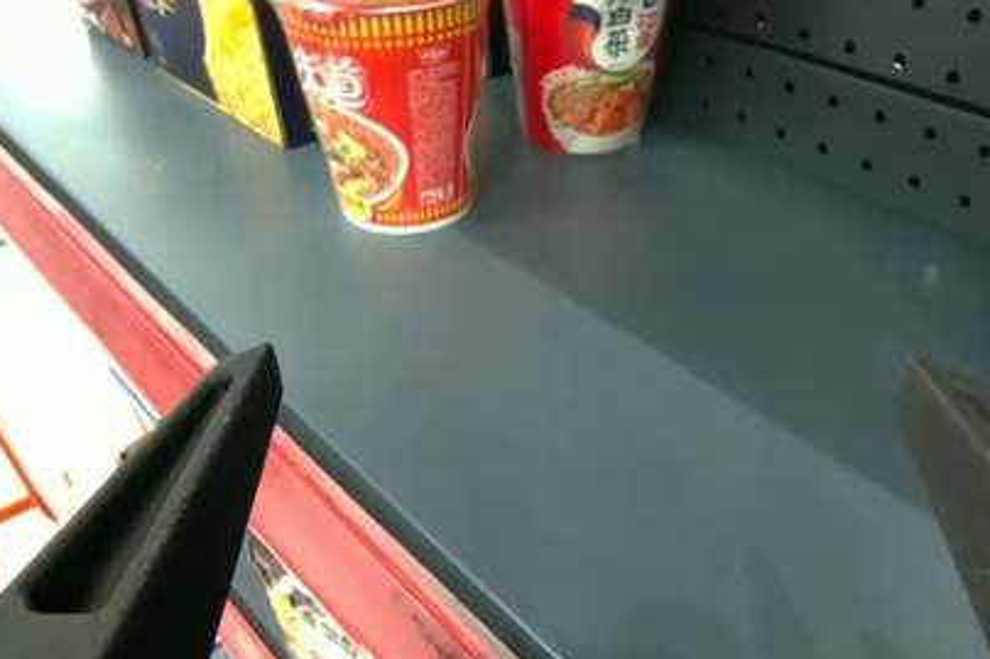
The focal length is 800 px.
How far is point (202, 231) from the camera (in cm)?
40.4
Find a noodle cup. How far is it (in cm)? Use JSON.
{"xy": [383, 20], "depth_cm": 32.6}
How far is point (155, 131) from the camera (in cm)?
47.6
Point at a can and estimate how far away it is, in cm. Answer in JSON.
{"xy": [584, 3], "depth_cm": 40.6}
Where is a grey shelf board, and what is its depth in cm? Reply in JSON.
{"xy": [591, 371], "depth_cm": 32.8}
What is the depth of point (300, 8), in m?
0.326
